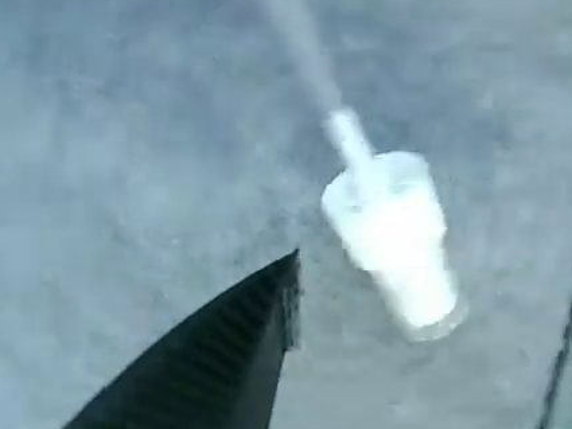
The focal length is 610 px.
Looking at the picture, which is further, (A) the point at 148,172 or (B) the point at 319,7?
(A) the point at 148,172

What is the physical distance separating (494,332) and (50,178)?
118 millimetres

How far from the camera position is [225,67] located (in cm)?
13.1

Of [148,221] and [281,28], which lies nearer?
[281,28]

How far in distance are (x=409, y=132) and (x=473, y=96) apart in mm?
16

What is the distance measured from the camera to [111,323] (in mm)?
169

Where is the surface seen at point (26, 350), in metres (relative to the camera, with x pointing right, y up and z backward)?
(-0.073, -0.038, -0.178)

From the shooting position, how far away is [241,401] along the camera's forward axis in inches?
3.78

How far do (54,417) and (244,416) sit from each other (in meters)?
0.115

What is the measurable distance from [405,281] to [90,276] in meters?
0.081

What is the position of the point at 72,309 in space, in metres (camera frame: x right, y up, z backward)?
(-0.057, -0.025, -0.169)

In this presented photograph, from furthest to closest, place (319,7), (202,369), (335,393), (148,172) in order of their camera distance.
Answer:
(335,393) > (148,172) > (319,7) > (202,369)

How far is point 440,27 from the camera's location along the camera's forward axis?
12.1 centimetres

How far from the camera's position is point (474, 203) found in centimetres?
14.0

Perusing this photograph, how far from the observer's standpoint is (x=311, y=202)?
0.474 feet

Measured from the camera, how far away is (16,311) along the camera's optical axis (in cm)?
17.1

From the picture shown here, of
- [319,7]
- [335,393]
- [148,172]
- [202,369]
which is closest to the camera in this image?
[202,369]

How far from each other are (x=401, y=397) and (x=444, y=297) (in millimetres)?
36

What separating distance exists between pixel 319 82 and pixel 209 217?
4.4 cm

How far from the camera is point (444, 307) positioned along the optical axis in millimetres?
154

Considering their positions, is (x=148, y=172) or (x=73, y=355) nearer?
(x=148, y=172)

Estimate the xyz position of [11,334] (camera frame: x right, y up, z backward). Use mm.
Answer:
(-76, -33, -175)

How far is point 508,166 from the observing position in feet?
0.440
